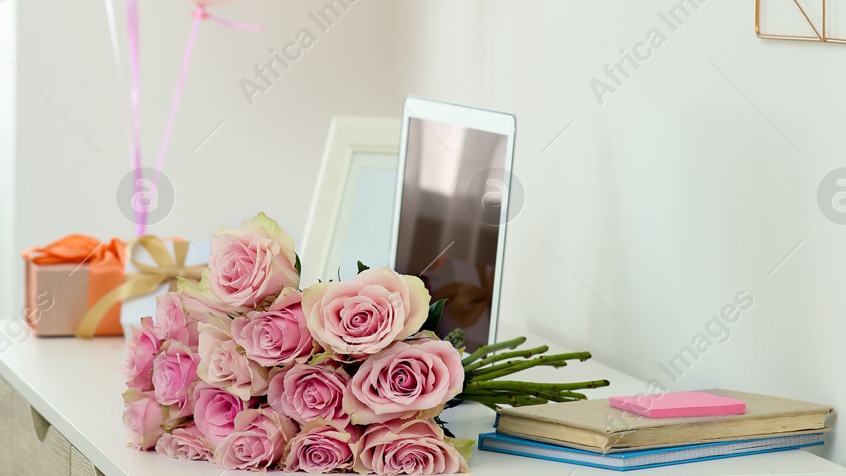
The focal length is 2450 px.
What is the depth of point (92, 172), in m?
3.083
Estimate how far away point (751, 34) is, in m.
2.194
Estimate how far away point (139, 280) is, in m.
2.664
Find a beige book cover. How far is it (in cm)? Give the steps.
Position in the image: (659, 433)
Opposite edges: (499, 427), (832, 414)
Size in the image = sqrt((832 - 499)^2 + (427 - 414)^2) = 333 px
Real size: about 27.7 cm
Depth = focal length * real size / size in the image = 2450 * 27.7 / 333 = 203.8 cm
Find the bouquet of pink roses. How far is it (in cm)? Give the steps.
Position in the image: (308, 370)
Opposite edges: (129, 351), (596, 384)
Size in the image = sqrt((596 - 129)^2 + (384 - 351)^2) = 468 px
Real size: about 38.2 cm
Depth = focal length * real size / size in the image = 2450 * 38.2 / 468 = 200.0 cm
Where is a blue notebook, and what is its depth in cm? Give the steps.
Position in the image: (645, 455)
Opposite edges: (478, 445), (821, 445)
Size in the image = 821 - 478 = 343 px
Real size: about 28.4 cm
Depth = focal length * real size / size in the image = 2450 * 28.4 / 343 = 202.9 cm
